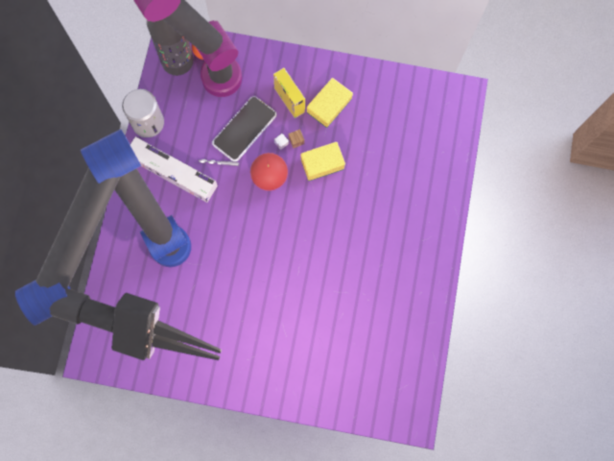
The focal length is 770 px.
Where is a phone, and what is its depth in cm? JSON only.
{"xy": [244, 129], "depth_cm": 175.9}
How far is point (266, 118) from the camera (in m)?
1.766
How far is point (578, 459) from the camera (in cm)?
242.6
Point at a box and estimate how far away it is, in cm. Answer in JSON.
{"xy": [174, 170], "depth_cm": 170.0}
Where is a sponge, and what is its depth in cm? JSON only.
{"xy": [322, 161], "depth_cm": 171.0}
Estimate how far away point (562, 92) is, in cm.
271.3
